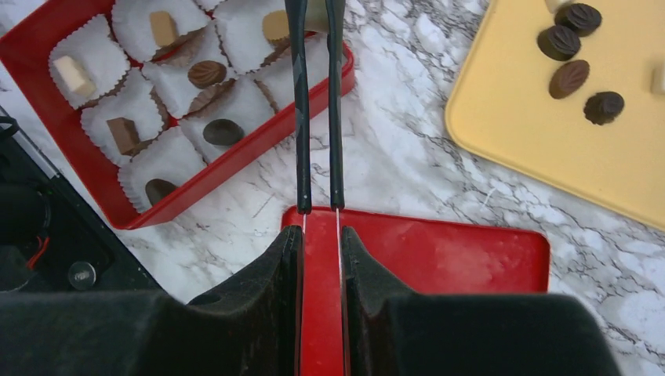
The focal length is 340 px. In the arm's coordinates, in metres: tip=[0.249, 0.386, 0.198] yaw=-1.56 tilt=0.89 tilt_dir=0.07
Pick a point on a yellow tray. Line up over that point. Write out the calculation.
Yellow tray: pixel (525, 129)
Where the gripper would land: (343, 213)
Error right in the image ≈ 0.168 m
Error up in the image ≈ 0.076 m
Image right, in the arm's axes = (cos(yaw), sin(yaw)) = (cos(-1.56), sin(-1.56)) = (0.011, -1.000)
Image up, in the arm's axes = (-sin(yaw), cos(yaw)) = (1.000, 0.011)
Move = error right * image right + error up * image up = 0.168 * (0.011, -1.000) + 0.076 * (1.000, 0.011) = (0.078, -0.167) m
Goal = tip + move = (0.249, 0.386) + (0.078, -0.167) = (0.327, 0.219) m
Length of the move = sqrt(0.078^2 + (-0.167)^2) = 0.184 m
Lined up to begin with (within 0.02 m)? 0.184 >= 0.02, so no
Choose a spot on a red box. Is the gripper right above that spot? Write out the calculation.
Red box: pixel (77, 148)
Where the gripper would land: (343, 213)
Error right in the image ≈ -0.236 m
Error up in the image ≈ 0.063 m
Image right, in the arm's axes = (cos(yaw), sin(yaw)) = (cos(-1.56), sin(-1.56)) = (0.011, -1.000)
Image up, in the arm's axes = (-sin(yaw), cos(yaw)) = (1.000, 0.011)
Move = error right * image right + error up * image up = -0.236 * (0.011, -1.000) + 0.063 * (1.000, 0.011) = (0.060, 0.237) m
Goal = tip + move = (0.249, 0.386) + (0.060, 0.237) = (0.309, 0.623) m
Length of the move = sqrt(0.060^2 + 0.237^2) = 0.244 m
Lined up (within 0.02 m)? 0.244 >= 0.02, so no
